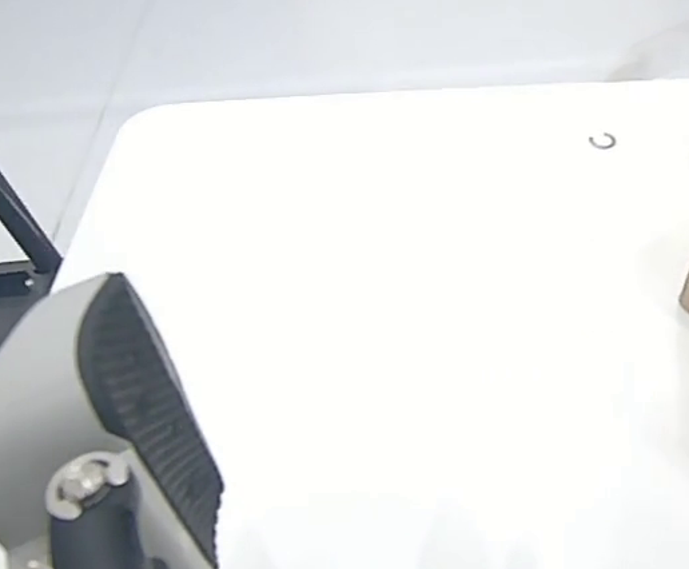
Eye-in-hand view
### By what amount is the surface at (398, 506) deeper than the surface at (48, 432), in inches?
Close to 7.5 inches.

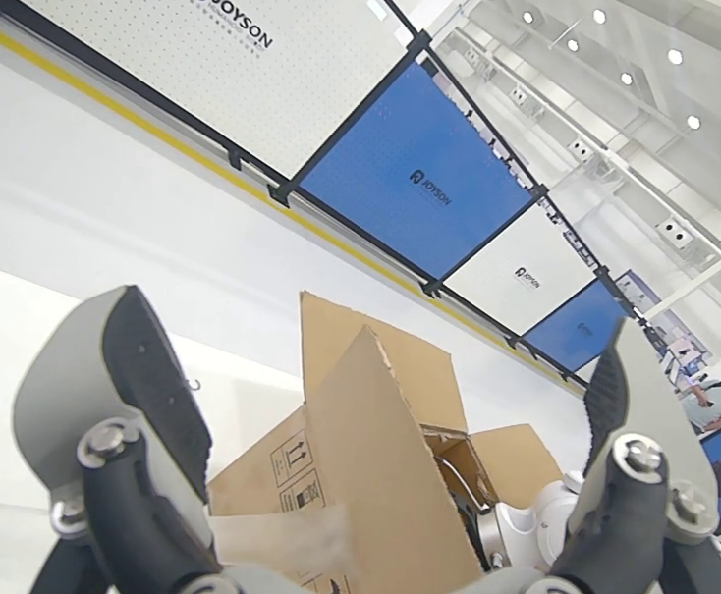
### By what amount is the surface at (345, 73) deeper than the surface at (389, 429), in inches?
Close to 77.9 inches.

